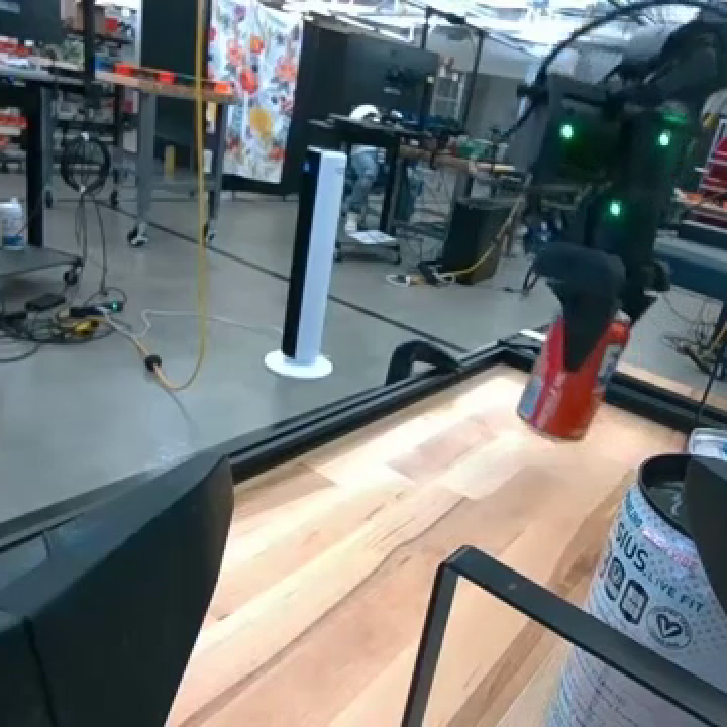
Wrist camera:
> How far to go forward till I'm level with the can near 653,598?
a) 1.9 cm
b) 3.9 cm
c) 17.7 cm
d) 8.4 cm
b) 3.9 cm
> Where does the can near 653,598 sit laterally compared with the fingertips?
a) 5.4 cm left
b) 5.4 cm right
b) 5.4 cm right
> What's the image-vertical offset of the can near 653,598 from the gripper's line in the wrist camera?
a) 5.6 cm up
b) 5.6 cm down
b) 5.6 cm down
